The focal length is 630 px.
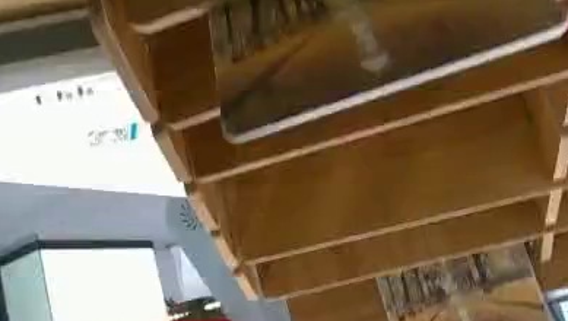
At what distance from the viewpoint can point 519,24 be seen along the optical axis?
107 millimetres

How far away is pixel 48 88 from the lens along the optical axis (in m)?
0.23

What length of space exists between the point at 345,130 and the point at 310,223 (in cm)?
5.0

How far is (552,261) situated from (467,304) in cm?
3.4

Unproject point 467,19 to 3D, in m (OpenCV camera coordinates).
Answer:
(0.029, -0.022, 0.111)

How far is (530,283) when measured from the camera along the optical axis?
0.25m

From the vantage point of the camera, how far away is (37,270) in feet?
11.29

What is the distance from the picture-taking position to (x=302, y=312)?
0.861 ft

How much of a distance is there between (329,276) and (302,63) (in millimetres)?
134

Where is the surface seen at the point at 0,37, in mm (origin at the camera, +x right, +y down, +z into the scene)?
(-105, -46, 226)

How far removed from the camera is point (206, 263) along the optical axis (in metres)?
1.57

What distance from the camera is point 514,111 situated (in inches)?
8.60

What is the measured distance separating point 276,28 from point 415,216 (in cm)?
10.4

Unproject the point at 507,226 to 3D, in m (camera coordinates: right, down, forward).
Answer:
(0.075, 0.024, 0.230)

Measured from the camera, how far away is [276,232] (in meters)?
0.21

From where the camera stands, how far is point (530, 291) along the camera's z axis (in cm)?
24.7

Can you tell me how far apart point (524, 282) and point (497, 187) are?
5.8 cm

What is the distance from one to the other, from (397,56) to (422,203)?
10.9 centimetres

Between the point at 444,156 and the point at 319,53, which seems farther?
the point at 444,156

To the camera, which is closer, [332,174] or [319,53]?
[319,53]
